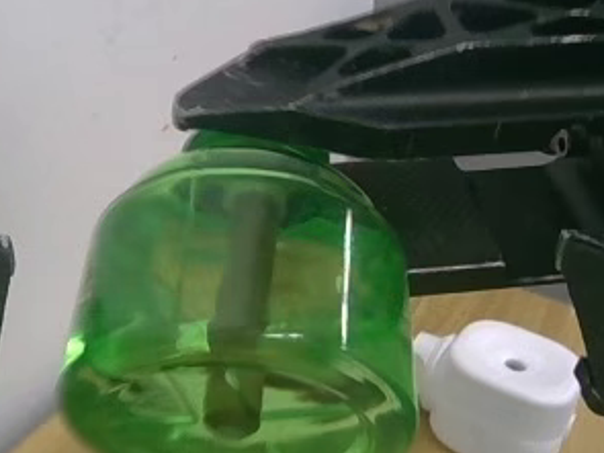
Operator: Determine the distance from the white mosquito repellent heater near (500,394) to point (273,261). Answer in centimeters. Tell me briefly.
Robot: Roughly 27.0 centimetres in a straight line.
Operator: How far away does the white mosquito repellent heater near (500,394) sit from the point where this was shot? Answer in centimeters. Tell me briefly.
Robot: Around 35.3 centimetres.
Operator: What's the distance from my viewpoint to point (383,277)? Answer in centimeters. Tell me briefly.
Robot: 10.9 centimetres from the camera.
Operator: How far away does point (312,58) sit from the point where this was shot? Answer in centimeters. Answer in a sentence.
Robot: I'd estimate 11.7 centimetres.
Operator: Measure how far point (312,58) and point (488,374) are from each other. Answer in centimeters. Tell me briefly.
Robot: About 26.8 centimetres apart.
